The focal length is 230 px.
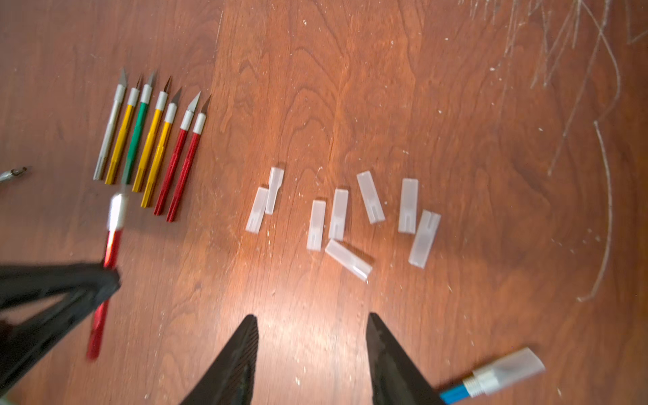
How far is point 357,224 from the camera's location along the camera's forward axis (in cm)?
19.7

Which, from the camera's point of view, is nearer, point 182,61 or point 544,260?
point 544,260

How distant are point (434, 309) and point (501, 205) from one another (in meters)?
0.09

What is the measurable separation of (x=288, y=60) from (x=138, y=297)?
28.9 cm

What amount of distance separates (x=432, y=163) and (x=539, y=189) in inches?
2.89

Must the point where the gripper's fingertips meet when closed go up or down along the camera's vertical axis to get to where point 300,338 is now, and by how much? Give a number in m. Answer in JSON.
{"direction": "down", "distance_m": 0.064}

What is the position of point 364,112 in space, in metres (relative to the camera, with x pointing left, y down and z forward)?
(-0.047, -0.072, 0.204)

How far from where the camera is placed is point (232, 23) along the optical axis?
0.826ft

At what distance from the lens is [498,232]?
16.9 centimetres

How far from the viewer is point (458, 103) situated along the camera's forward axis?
0.18 meters

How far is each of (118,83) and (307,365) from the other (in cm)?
37.6

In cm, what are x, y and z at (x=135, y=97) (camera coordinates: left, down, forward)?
(21.4, -11.4, 27.4)

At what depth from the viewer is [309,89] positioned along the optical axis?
22.0 centimetres

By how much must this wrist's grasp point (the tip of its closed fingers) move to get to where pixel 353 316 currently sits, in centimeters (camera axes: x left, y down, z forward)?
(-3.3, 4.1, 9.6)

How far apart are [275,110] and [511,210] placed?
214 millimetres

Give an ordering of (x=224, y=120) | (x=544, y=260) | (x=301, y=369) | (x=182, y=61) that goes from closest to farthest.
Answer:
1. (x=544, y=260)
2. (x=301, y=369)
3. (x=224, y=120)
4. (x=182, y=61)

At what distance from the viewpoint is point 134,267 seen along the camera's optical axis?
0.26 metres

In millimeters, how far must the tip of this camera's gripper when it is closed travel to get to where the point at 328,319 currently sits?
112

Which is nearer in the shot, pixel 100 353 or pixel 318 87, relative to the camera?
pixel 318 87

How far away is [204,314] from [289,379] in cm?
10.1

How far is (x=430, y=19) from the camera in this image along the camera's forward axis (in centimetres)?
19.6

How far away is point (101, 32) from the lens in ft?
1.01

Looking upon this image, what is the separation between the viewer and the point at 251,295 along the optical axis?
0.712 ft

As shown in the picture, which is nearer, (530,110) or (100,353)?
(530,110)

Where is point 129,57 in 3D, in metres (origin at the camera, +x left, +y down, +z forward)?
(0.233, -0.167, 0.289)

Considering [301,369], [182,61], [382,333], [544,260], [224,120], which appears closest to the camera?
[382,333]

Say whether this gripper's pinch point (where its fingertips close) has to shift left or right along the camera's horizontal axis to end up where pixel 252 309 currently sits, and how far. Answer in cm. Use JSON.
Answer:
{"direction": "left", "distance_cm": 5.7}
